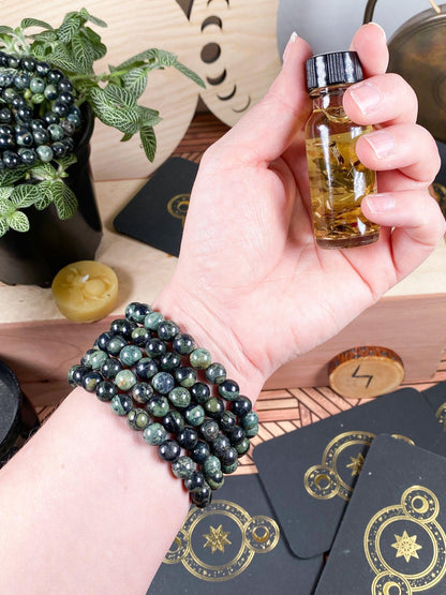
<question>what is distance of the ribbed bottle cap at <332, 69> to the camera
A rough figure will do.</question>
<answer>~33 centimeters.</answer>
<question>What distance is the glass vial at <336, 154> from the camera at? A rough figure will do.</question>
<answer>~34 centimeters.</answer>
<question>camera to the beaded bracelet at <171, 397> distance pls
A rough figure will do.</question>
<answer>~32 centimeters.</answer>
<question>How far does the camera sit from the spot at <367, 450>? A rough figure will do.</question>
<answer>~44 centimeters.</answer>
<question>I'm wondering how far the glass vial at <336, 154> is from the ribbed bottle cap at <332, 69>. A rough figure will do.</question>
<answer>~3 centimeters.</answer>
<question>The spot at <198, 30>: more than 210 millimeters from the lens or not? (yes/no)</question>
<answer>Yes.</answer>
